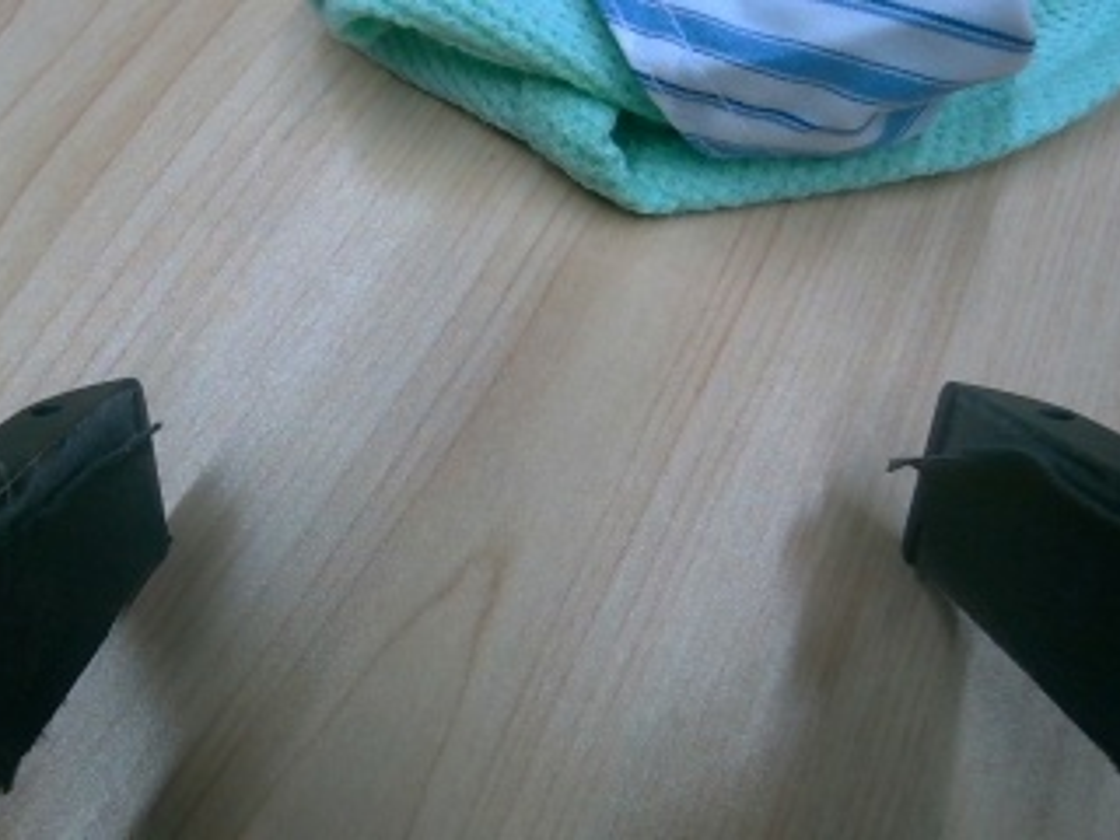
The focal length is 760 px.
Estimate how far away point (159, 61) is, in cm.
12.8
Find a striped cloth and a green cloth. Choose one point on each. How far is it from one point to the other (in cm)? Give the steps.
Striped cloth: at (778, 78), depth: about 9.7 cm
Green cloth: at (519, 61), depth: about 10.7 cm
Gap across the image: about 3.3 cm
Depth gap = 10.7 - 9.7 = 1.0 cm
Total distance = sqrt(gap across the image^2 + depth gap^2) = sqrt(3.3^2 + 1.0^2) = 3.4 cm
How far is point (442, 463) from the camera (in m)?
0.101
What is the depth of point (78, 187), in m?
0.118
